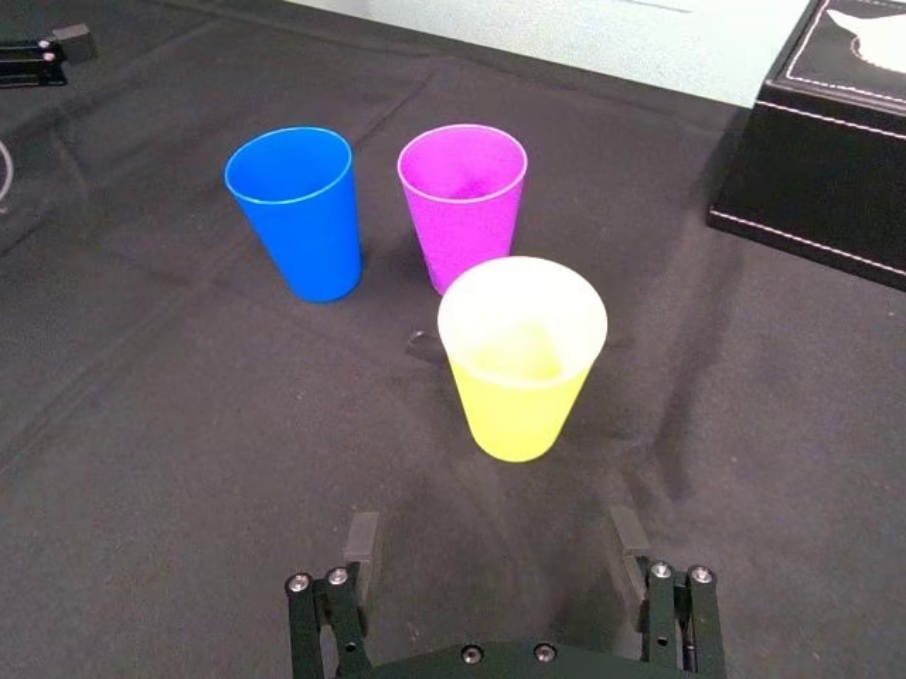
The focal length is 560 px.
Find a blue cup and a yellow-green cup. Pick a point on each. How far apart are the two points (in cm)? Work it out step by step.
Blue cup: pixel (290, 183), depth ≈ 31.3 cm
Yellow-green cup: pixel (520, 318), depth ≈ 25.0 cm
Offset across the image ≈ 14.6 cm
Depth offset = 31.3 − 25.0 = 6.3 cm
Distance = √(offset across the image² + depth offset²) = √(14.6² + 6.3²) = 15.9 cm
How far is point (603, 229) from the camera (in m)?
0.36
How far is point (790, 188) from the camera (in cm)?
31.1
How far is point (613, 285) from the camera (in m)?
0.33
